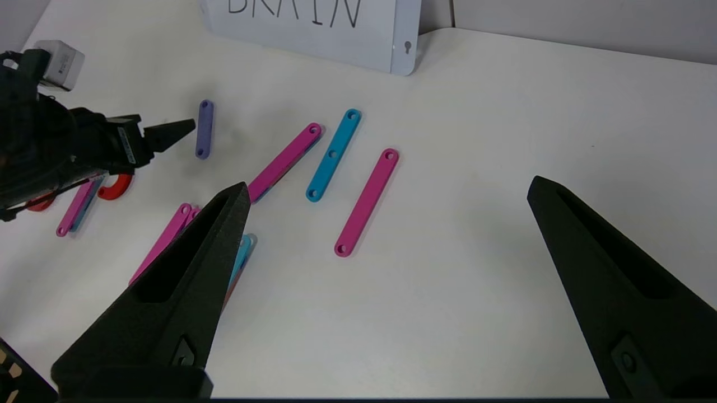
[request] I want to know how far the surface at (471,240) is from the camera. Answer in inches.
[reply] about 14.0 inches
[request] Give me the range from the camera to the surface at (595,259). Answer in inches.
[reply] about 3.8 inches
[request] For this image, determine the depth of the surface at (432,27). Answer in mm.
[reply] about 432 millimeters
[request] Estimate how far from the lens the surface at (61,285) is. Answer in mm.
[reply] about 510 millimeters
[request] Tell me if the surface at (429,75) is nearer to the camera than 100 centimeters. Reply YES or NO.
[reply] YES
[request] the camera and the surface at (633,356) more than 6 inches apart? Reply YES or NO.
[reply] NO
